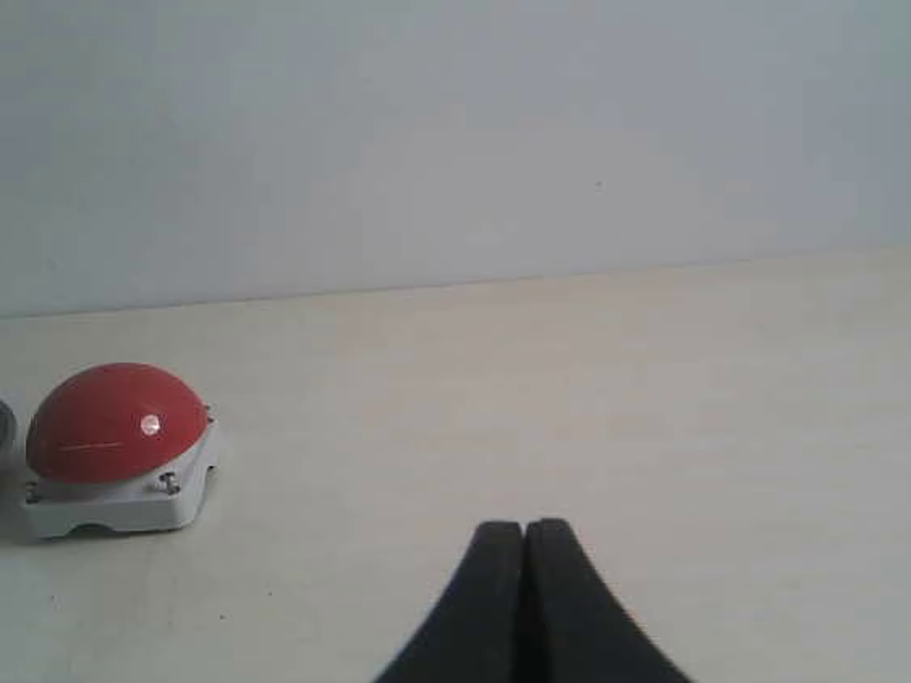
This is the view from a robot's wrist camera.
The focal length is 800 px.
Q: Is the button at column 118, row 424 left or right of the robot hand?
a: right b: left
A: b
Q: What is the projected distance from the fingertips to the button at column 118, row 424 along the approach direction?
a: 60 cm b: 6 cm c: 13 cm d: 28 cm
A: d
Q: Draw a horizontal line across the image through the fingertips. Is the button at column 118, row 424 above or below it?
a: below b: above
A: b
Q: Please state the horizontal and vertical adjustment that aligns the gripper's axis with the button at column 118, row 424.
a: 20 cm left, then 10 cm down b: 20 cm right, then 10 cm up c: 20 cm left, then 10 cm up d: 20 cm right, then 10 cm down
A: a
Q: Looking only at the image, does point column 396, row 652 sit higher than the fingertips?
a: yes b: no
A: b
